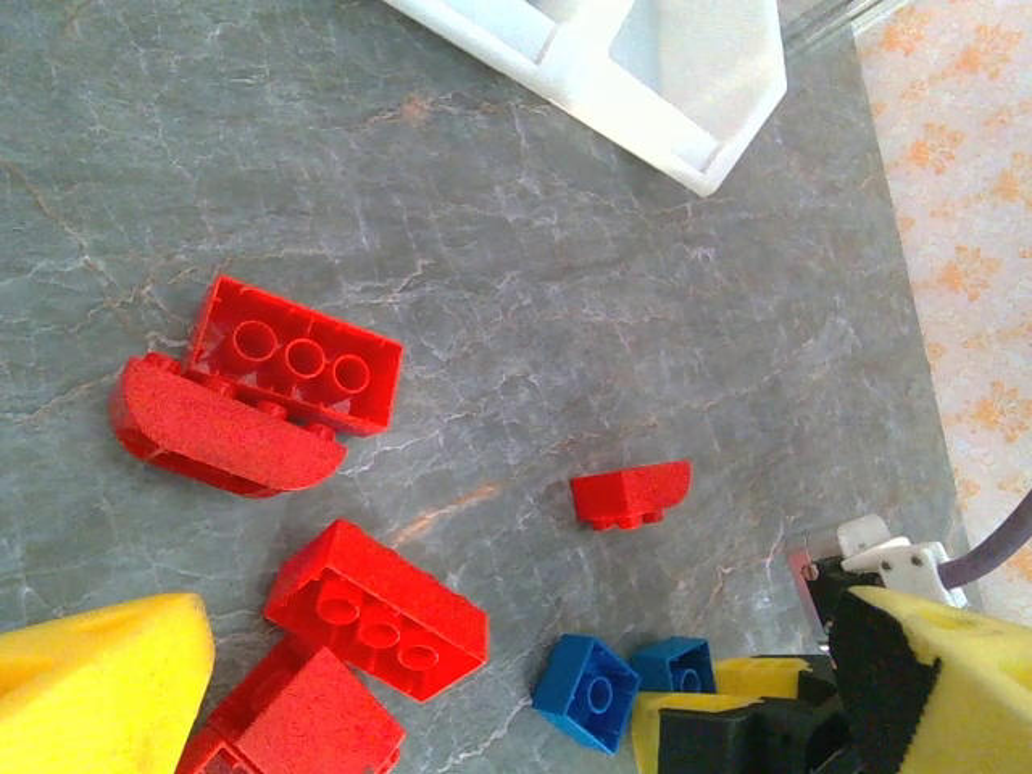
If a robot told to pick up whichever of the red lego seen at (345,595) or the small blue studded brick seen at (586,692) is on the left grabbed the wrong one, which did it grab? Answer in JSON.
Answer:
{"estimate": "the small blue studded brick"}
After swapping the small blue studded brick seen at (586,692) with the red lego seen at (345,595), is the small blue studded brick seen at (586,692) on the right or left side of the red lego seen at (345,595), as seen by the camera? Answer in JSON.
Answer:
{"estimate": "left"}
